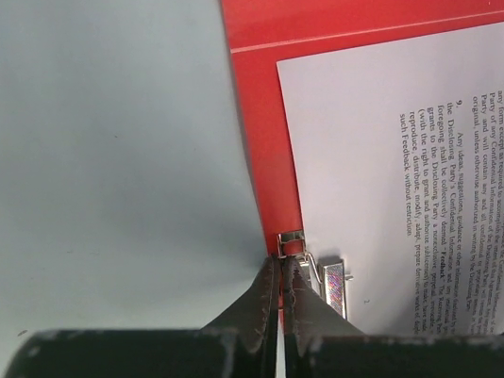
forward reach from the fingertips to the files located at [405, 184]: 3 centimetres
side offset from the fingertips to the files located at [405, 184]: right: 5 centimetres
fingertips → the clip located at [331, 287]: 3 centimetres
